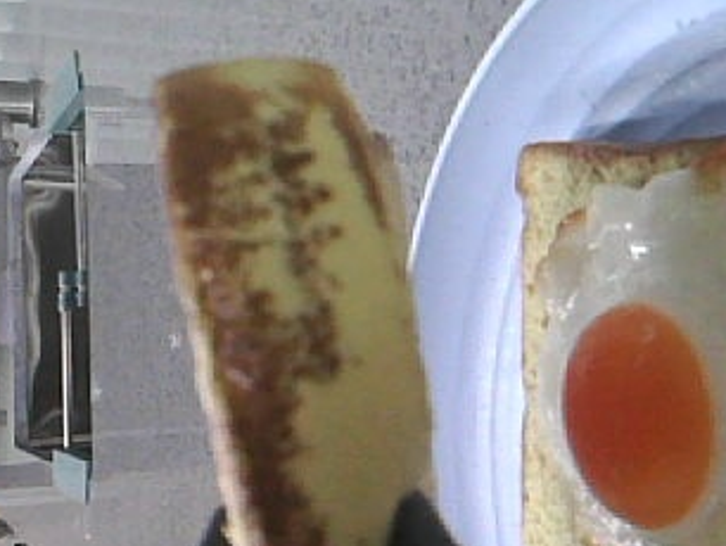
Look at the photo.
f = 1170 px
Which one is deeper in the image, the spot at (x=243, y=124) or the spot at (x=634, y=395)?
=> the spot at (x=634, y=395)
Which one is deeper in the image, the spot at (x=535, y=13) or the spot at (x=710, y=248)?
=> the spot at (x=535, y=13)
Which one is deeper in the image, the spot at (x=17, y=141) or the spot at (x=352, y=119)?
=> the spot at (x=17, y=141)
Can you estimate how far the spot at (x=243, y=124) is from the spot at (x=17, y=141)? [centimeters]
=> roughly 117.1 cm
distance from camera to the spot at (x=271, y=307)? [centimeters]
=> roughly 9.2 cm
